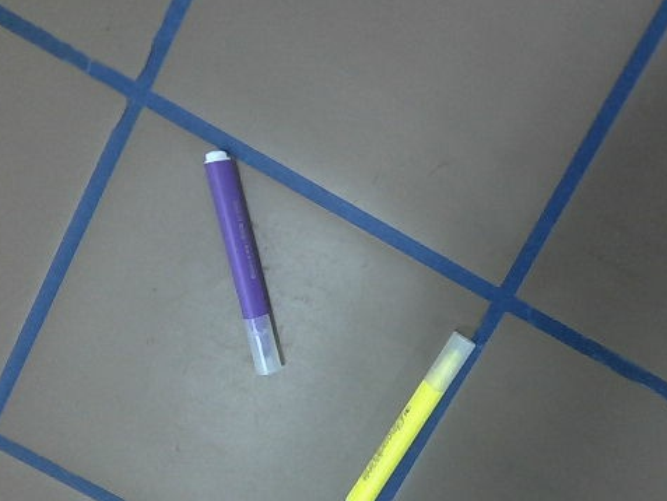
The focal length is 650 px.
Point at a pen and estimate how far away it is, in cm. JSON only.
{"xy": [223, 174], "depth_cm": 36.9}
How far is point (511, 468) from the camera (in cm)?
41.1
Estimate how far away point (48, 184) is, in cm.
38.4
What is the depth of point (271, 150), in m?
0.378
